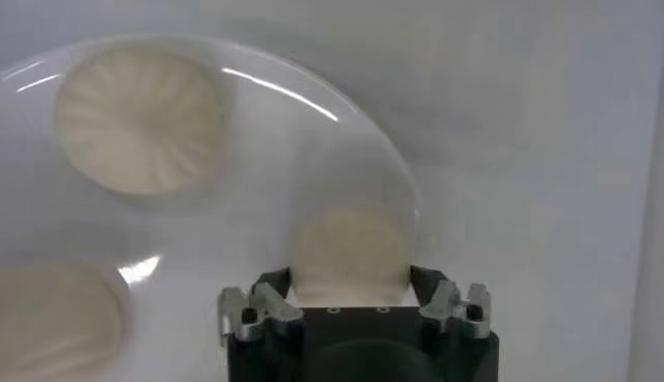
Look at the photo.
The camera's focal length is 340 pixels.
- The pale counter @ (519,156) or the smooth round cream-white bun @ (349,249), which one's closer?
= smooth round cream-white bun
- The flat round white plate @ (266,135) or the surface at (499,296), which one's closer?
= flat round white plate @ (266,135)
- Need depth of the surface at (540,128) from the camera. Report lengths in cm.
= 27.6
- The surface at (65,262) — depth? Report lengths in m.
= 0.192
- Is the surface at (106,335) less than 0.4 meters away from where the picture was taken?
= yes
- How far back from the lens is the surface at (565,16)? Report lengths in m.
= 0.280
